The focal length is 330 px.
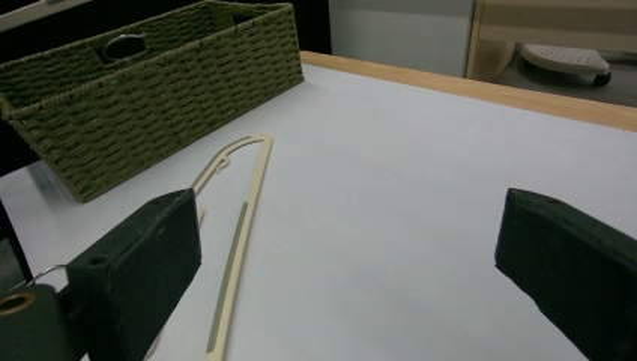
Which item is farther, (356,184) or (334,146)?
(334,146)

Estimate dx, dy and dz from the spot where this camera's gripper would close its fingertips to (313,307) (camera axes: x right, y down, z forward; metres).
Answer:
(-0.012, 0.087, 0.128)

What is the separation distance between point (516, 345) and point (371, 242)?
12.0 centimetres

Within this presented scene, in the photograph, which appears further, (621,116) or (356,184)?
(621,116)

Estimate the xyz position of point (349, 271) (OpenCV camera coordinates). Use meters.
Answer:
(0.025, 0.073, 0.260)

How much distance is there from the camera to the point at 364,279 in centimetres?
25.2

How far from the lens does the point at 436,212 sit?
29.2 cm

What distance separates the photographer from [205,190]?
1.216ft

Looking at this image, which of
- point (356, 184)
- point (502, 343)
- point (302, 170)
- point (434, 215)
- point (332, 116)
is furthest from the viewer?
point (332, 116)

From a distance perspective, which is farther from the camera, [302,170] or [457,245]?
[302,170]

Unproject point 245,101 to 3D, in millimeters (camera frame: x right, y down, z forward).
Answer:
(-108, -118, 490)

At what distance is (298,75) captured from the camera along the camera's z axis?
21.41 inches

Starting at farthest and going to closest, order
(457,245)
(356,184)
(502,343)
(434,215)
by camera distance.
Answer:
(356,184)
(434,215)
(457,245)
(502,343)

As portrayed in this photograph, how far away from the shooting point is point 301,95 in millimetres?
521

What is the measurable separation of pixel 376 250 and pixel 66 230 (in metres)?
0.332

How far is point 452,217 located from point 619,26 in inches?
49.99

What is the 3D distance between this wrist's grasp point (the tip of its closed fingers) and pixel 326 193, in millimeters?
223

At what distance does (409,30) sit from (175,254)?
1.614 m

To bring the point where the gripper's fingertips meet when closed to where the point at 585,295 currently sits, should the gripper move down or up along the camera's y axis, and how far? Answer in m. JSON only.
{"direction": "down", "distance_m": 0.018}

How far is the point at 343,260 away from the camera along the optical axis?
10.56 inches

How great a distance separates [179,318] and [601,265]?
0.263m

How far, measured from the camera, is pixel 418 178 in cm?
33.0

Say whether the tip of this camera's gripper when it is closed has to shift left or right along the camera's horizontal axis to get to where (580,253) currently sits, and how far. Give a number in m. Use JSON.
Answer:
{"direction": "right", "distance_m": 0.047}

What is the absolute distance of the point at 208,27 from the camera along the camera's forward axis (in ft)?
2.159

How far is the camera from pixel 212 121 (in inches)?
18.28

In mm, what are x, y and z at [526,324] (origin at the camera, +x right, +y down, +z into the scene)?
(134, 92, 208)
